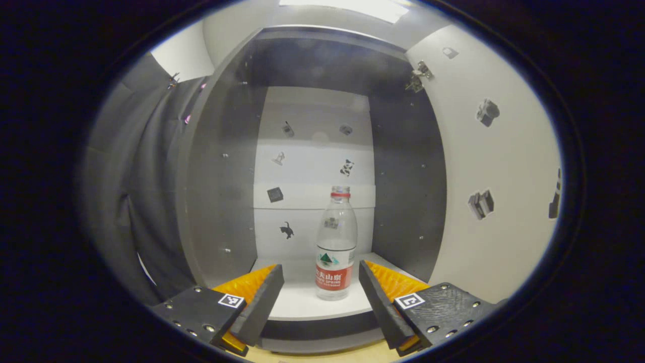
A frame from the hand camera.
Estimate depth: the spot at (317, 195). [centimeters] The spot at (317, 195) sits about 45.3 cm away.
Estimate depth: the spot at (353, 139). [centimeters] The spot at (353, 139) sits about 49.3 cm away.
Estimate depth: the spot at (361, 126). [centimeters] The spot at (361, 126) sits about 50.3 cm away.
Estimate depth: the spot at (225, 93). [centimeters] The spot at (225, 93) sits about 16.8 cm away.
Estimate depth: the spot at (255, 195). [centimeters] The spot at (255, 195) sits about 42.3 cm away.
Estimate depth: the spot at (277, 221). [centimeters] The spot at (277, 221) sits about 43.0 cm away.
